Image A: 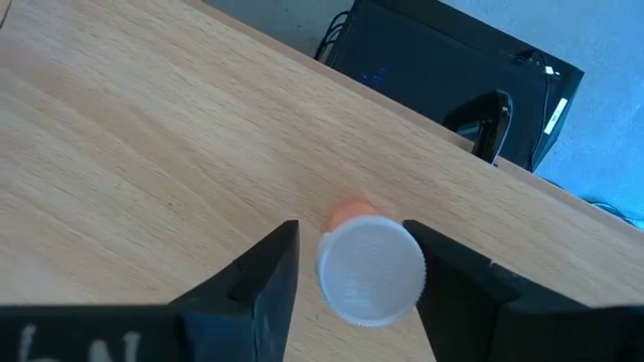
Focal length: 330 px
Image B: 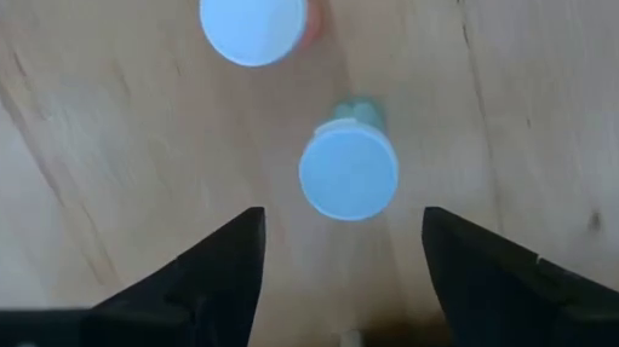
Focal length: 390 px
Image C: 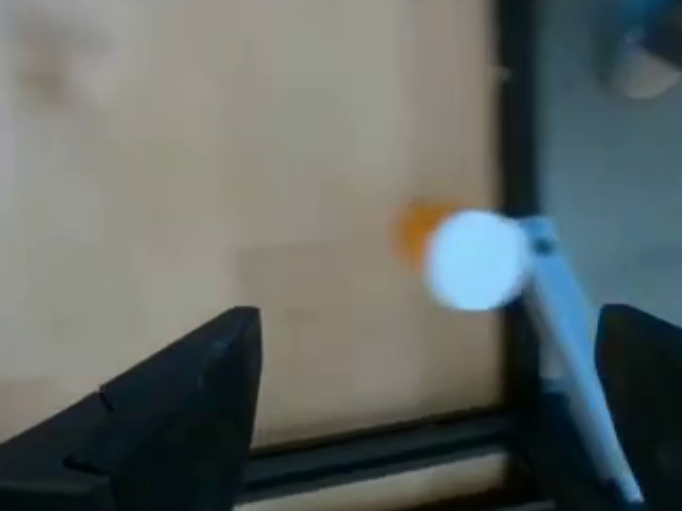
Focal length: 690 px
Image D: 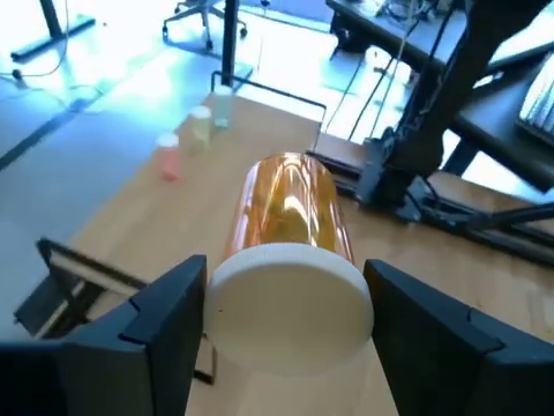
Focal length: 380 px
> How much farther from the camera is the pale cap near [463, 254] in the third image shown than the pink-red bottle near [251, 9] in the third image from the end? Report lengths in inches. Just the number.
8.2
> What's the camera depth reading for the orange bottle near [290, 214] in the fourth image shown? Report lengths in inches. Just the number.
4.4
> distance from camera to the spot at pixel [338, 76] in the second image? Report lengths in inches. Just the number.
6.1
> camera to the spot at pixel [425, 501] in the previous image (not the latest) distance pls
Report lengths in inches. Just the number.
15.6
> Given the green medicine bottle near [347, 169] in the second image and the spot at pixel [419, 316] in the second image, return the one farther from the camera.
spot at pixel [419, 316] in the second image
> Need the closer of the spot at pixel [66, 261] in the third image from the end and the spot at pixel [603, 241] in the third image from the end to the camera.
spot at pixel [603, 241] in the third image from the end
